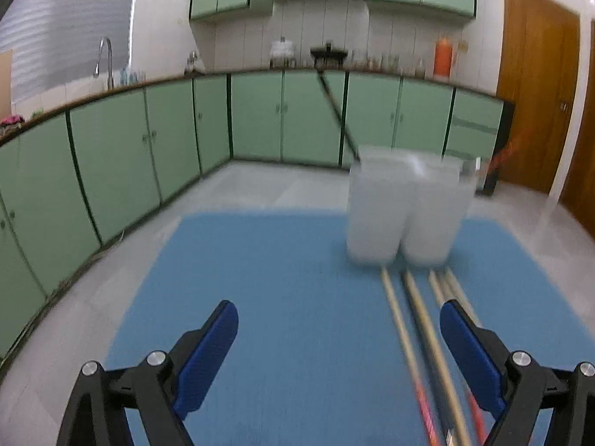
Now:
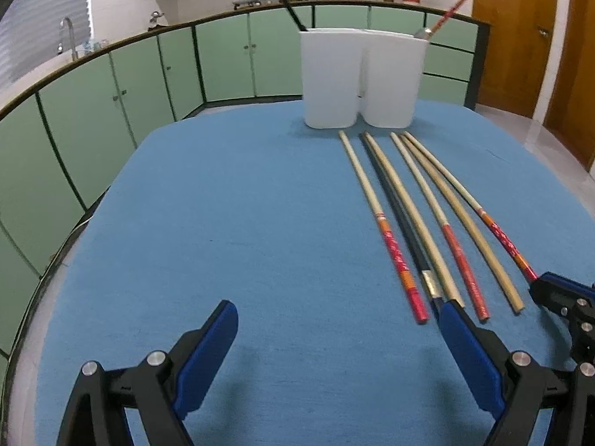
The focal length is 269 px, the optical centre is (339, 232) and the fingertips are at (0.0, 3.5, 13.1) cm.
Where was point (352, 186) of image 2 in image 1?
[390, 338]
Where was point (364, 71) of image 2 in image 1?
[409, 215]
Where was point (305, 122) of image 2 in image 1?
[347, 253]
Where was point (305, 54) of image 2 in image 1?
[358, 193]
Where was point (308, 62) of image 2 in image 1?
[360, 202]
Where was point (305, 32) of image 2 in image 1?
[360, 165]
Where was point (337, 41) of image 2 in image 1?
[392, 187]
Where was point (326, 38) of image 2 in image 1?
[381, 183]
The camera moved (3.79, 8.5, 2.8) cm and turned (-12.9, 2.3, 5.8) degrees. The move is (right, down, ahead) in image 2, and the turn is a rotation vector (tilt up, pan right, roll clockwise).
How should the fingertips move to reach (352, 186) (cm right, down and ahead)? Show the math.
Same point in image 1: (390, 338)
Lens distortion: too large to triangulate
Depth ≈ 22.9 cm
Right of the camera = (x − centre x) × depth / focal length = (352 − 339) × 22.9 / 269 = 1.1 cm
Down from the camera = (y − centre y) × depth / focal length = (186 − 232) × 22.9 / 269 = -3.9 cm
Offset = (right, down, depth) − fingertips = (1.1, -3.9, 22.9) − (0.0, 3.5, 13.1) = (1.1, -7.4, 9.8) cm
Between the fingers? no
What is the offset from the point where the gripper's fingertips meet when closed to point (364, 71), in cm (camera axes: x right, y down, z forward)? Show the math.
Same point in image 1: (409, 215)
Lens distortion: too large to triangulate
Depth ≈ 26.7 cm
Right of the camera ≈ 2.9 cm
Down from the camera ≈ -18.4 cm
Offset = (right, down, depth) − fingertips = (2.9, -18.4, 26.7) − (0.0, 3.5, 13.1) = (2.9, -21.9, 13.6) cm
Between the fingers? no
